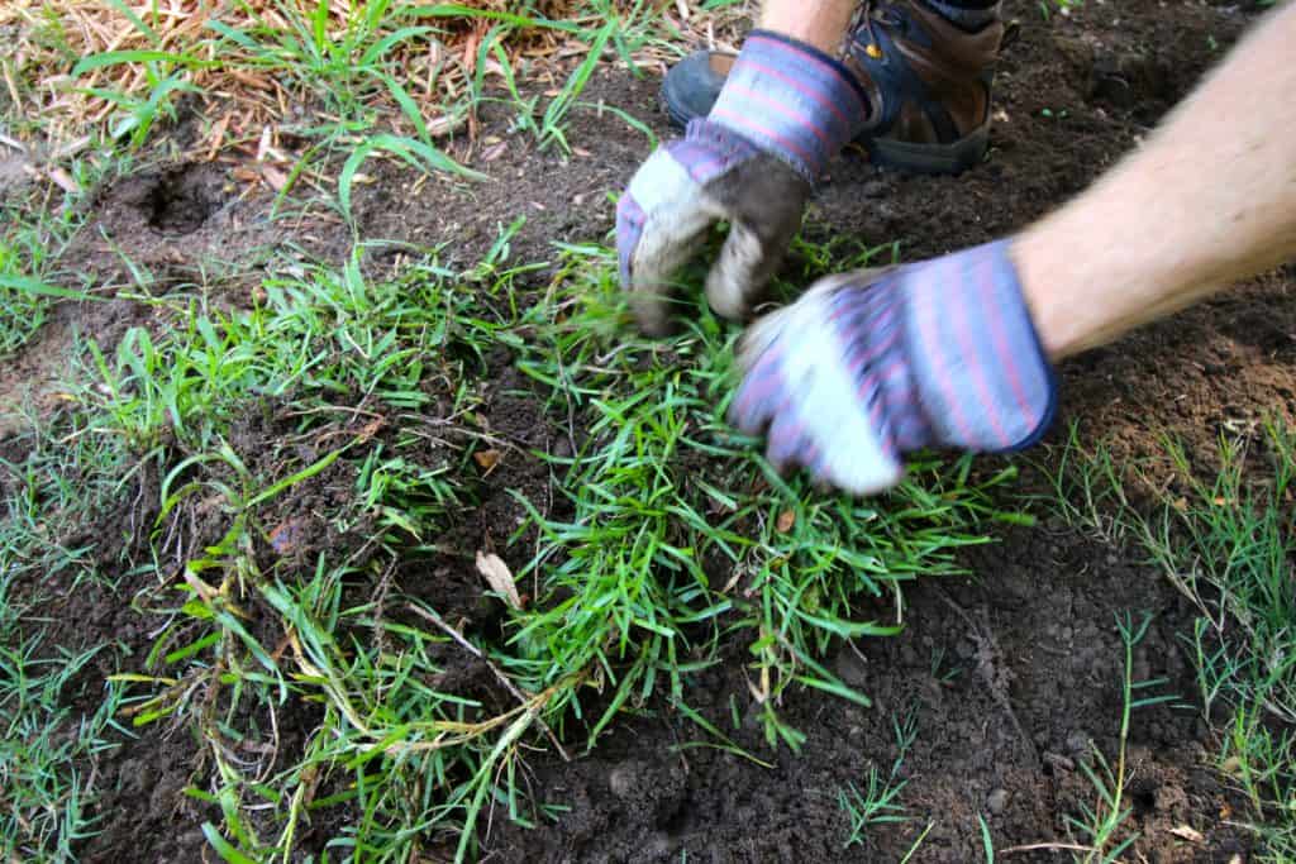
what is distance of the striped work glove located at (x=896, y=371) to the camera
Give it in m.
0.633 m
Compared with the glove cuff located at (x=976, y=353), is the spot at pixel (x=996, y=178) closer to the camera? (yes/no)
No
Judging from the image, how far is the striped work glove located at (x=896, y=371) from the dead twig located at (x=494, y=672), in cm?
31.1 cm
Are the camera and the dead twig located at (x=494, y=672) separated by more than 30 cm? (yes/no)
Yes
